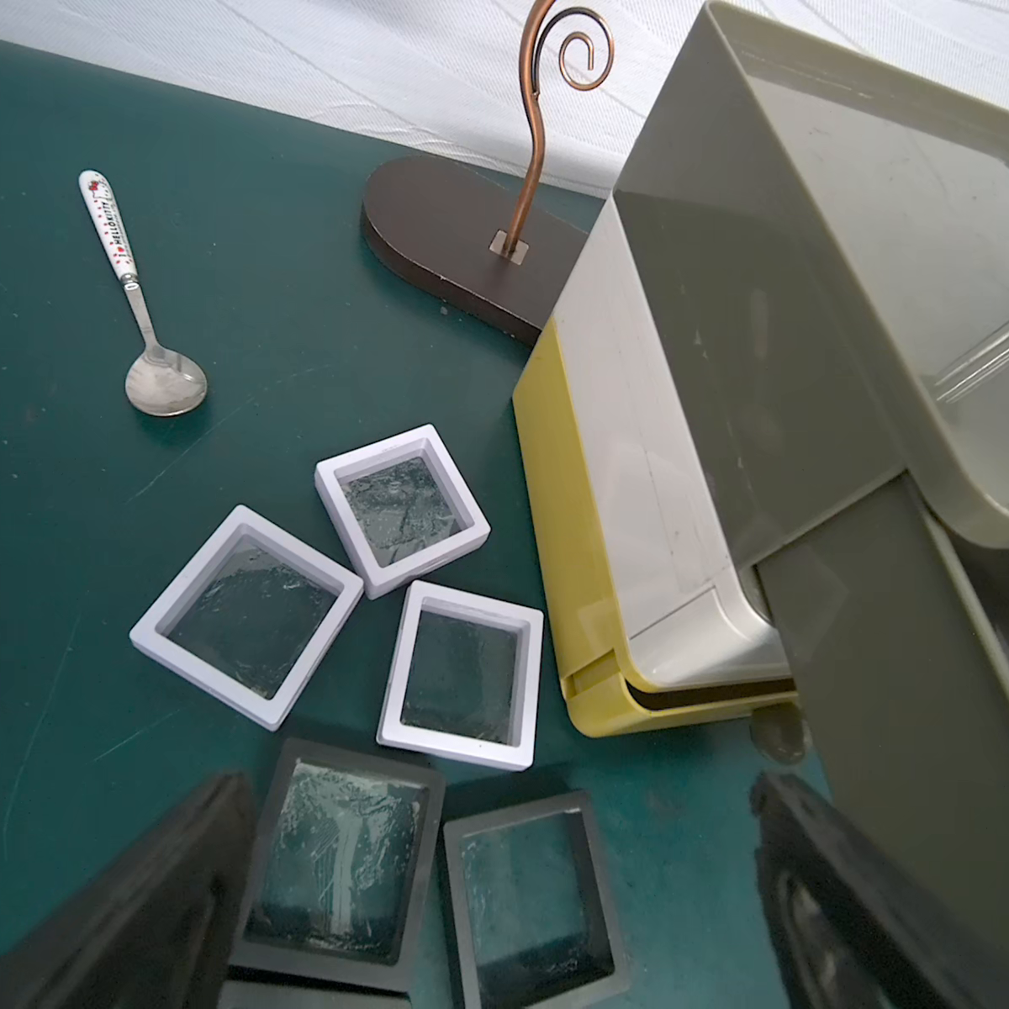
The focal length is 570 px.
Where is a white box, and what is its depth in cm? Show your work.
Location: (245, 530)
Endpoints: (181, 571), (321, 658)
Size in the image = sqrt((321 - 181)**2 + (658 - 571)**2) = 165 px
Actual size ~ 7.0 cm
Depth = focal length * actual size / size in the image = 570 * 7.0 / 165 = 24.2 cm
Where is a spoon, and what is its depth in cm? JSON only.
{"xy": [167, 383], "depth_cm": 28.3}
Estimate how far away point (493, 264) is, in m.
0.39
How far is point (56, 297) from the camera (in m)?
0.30
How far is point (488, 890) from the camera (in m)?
0.24
